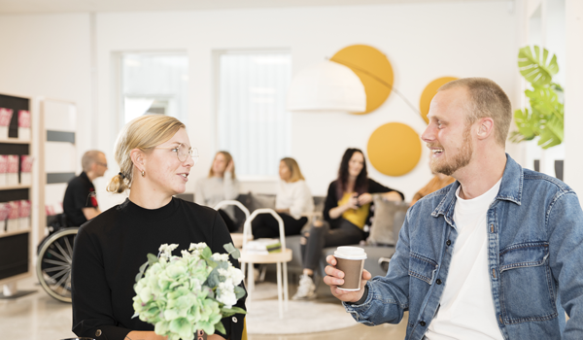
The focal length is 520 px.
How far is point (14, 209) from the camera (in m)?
4.695
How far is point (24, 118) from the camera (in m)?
4.797
